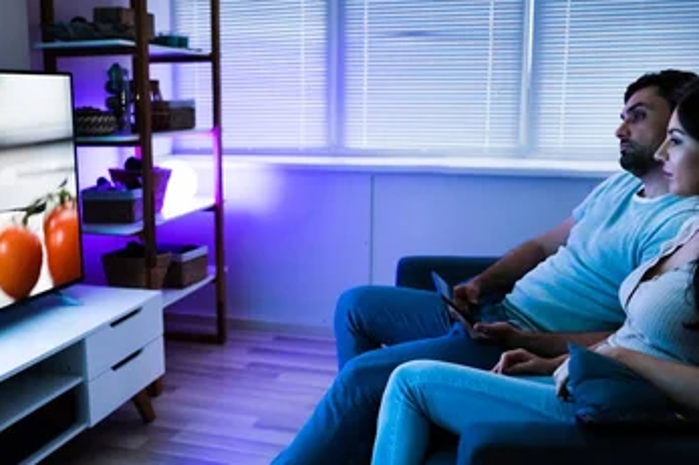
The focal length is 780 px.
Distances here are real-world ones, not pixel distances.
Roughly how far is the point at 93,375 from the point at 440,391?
1131 mm

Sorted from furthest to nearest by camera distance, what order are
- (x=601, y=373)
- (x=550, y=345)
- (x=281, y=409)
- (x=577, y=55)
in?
1. (x=577, y=55)
2. (x=281, y=409)
3. (x=550, y=345)
4. (x=601, y=373)

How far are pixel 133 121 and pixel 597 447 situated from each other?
2.19 metres

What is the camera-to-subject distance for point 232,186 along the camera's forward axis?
12.0 ft

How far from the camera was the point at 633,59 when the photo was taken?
337 centimetres

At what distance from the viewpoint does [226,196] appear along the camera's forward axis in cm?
368

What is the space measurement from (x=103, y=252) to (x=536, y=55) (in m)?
2.04

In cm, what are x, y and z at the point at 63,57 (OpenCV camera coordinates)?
(-113, -70, 299)

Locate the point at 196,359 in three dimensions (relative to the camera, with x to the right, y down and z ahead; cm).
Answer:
(-66, 55, 329)

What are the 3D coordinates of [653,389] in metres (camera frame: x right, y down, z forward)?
(0.50, 0.26, 1.38)

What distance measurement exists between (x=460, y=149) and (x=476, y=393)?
211 centimetres

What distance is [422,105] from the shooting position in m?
3.57

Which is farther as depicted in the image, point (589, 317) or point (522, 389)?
point (589, 317)

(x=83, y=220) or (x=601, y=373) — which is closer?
(x=601, y=373)

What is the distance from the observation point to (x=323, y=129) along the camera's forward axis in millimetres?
3691

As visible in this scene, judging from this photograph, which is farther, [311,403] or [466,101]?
[466,101]

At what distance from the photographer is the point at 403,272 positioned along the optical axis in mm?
2605

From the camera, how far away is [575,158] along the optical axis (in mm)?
3487

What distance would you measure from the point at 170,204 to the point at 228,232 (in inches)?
19.4

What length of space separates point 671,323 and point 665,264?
18 centimetres

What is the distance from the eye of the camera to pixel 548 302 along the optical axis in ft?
6.87

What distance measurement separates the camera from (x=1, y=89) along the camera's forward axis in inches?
83.5

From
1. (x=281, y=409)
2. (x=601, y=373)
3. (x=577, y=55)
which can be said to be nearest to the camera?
(x=601, y=373)
